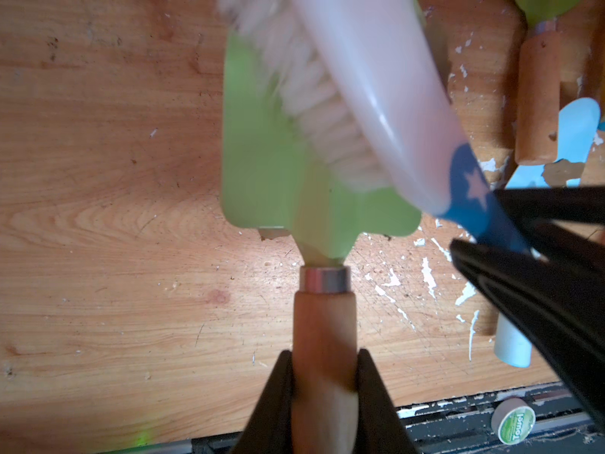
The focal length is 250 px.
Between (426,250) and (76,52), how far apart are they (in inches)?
10.05

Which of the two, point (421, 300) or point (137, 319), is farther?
point (421, 300)

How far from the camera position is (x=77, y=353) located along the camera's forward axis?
18.9cm

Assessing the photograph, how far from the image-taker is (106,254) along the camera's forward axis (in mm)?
174

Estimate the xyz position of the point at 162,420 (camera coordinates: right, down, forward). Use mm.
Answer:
(-108, 141, 210)

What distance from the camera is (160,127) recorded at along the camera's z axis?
160mm

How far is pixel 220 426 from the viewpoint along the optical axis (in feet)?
0.714

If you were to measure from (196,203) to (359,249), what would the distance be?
12.0 cm

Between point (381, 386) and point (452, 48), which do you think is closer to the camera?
point (381, 386)

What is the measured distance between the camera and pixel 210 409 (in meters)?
0.213

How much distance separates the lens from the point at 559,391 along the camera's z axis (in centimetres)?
26.6

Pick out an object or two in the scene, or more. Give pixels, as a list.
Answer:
- trowel [264,165]

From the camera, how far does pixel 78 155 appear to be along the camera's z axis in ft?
0.520

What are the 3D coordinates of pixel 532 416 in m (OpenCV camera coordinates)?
(0.244, 0.188, 0.257)

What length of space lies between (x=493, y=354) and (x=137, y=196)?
0.327 meters

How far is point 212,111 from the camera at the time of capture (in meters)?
0.160

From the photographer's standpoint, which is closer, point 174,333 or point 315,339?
point 315,339

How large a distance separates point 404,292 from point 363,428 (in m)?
0.153
